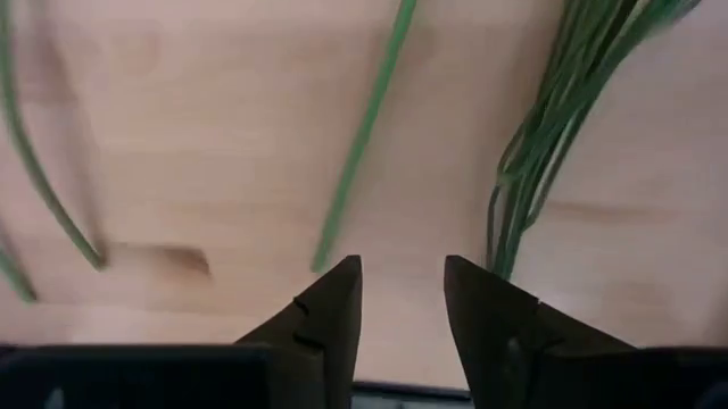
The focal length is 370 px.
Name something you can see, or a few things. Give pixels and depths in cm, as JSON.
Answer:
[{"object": "single stem", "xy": [364, 136], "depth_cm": 13.2}]

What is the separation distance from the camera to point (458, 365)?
202mm

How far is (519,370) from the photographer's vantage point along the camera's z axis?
0.06 m

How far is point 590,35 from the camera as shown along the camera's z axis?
108 millimetres

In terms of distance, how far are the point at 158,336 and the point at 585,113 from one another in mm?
238

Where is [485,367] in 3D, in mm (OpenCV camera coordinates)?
(25, 34, 78)

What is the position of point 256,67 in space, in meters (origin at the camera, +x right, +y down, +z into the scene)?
(-0.036, -0.046, 0.121)

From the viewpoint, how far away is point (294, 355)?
1.69 inches

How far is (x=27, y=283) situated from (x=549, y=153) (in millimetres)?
261

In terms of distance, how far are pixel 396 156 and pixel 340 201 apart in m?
0.03

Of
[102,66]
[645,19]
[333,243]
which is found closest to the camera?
[645,19]

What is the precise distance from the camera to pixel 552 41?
0.360 ft

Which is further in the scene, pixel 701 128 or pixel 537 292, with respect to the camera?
pixel 537 292

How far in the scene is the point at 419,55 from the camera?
0.12 metres

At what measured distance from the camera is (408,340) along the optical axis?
19.3 cm

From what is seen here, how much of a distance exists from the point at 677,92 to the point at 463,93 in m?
0.07

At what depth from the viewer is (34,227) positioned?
0.17 meters

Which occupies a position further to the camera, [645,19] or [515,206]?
[515,206]
